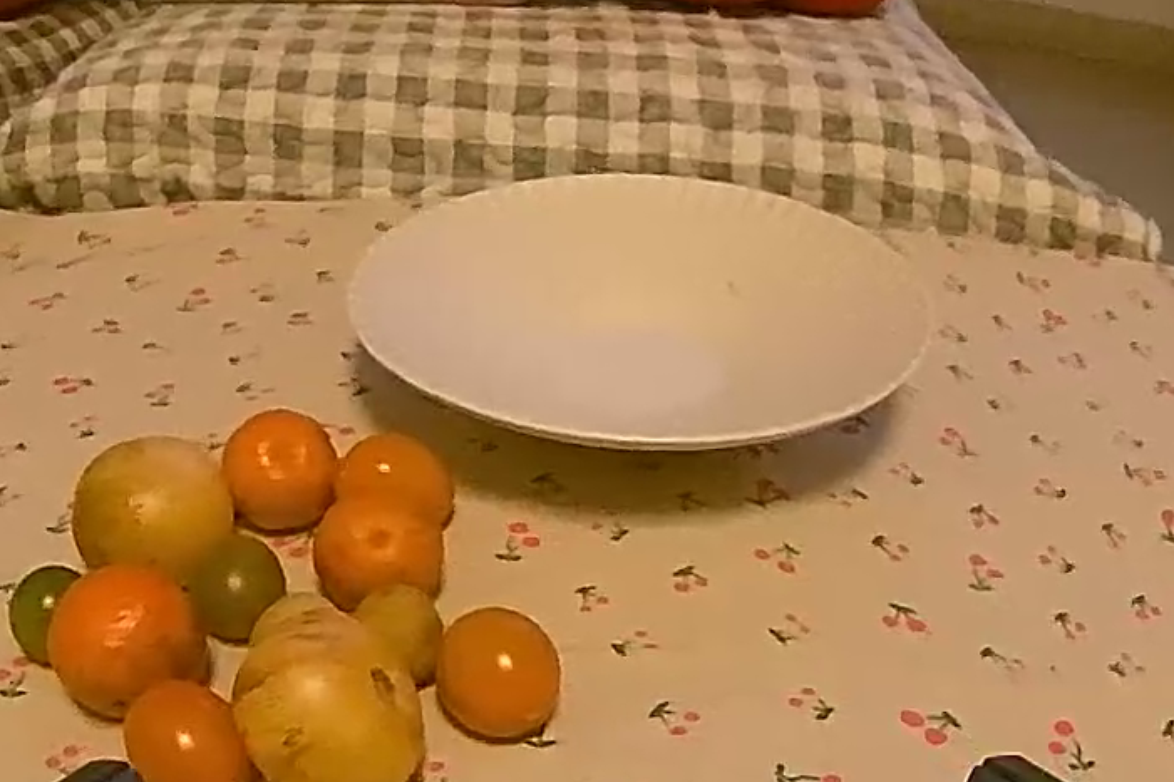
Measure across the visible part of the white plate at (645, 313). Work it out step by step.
Actual size: about 20.6 cm
Edge pixels: (349, 300), (929, 323)
Apparent size = sqrt((929 - 349)^2 + (323 - 300)^2) = 580 px
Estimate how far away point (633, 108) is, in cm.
58.7
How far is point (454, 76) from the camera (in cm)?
59.3
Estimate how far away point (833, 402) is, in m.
0.396
